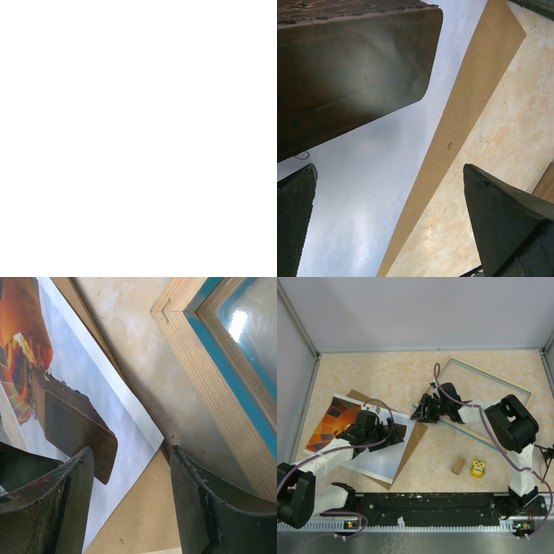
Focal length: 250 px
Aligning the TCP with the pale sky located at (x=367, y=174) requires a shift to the left.
